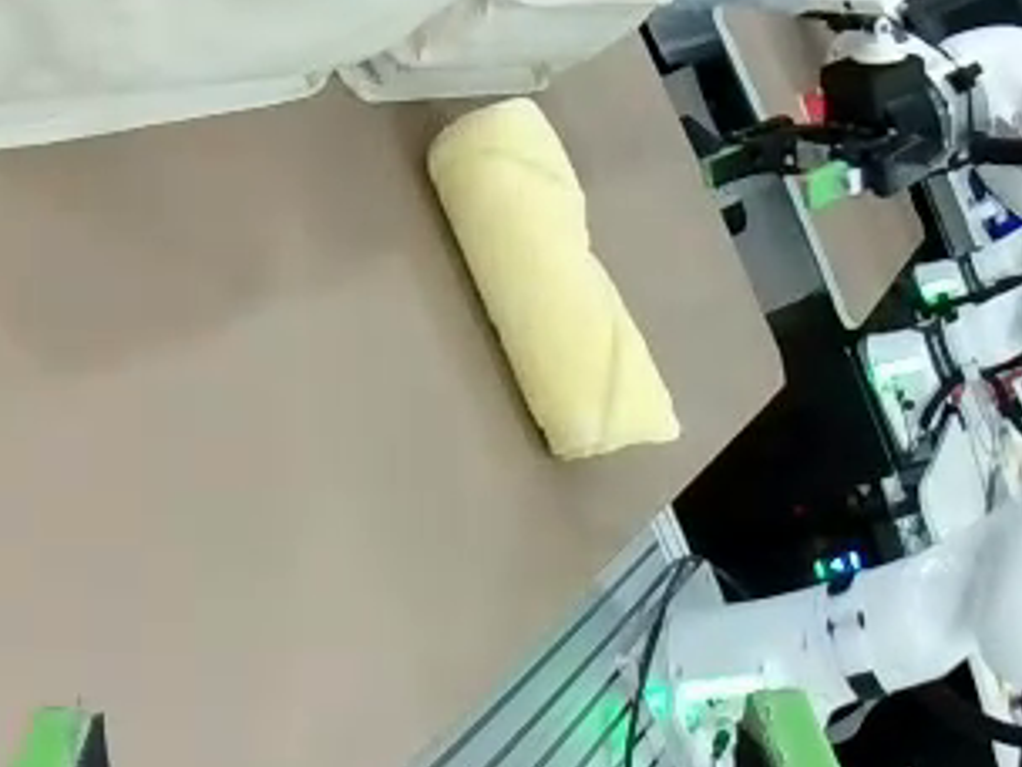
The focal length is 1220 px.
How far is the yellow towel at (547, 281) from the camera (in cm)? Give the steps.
True span ≈ 21.2 cm
Edge pixels: (475, 111), (618, 448)
Apparent span = √((618 − 475)² + (448 − 111)²) = 366 px
Distance from the camera = focal length × true span / apparent span = 1220 × 21.2 / 366 = 70.7 cm
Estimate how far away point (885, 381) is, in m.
1.975
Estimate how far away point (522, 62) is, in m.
0.767
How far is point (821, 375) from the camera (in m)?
2.005
